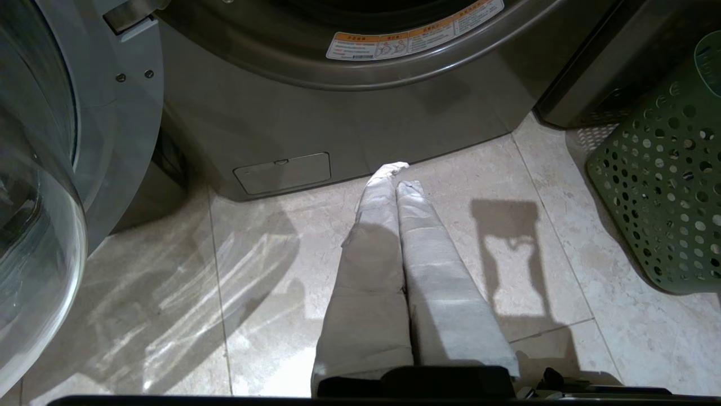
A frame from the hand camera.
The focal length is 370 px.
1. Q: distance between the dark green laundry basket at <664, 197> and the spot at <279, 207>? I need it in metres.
0.712 m
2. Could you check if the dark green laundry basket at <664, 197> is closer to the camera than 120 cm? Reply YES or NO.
YES
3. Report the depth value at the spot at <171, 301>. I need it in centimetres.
67.4 cm
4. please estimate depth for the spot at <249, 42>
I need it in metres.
0.407 m
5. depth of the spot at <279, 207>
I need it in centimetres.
75.8 cm
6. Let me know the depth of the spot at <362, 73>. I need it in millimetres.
500 mm
